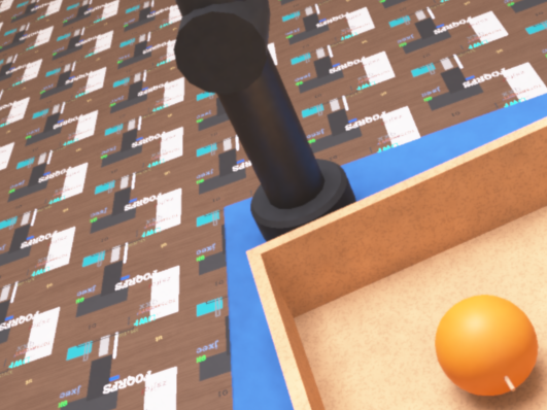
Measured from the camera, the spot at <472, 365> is 0.5 m away.
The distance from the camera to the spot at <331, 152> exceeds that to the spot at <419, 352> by 1.3 m.
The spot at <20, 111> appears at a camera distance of 2.8 m.
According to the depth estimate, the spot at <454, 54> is 2.1 m from the camera.
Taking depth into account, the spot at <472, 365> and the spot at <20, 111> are 2.5 m apart.
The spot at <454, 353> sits 0.5 m from the camera.
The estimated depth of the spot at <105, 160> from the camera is 2.3 m.
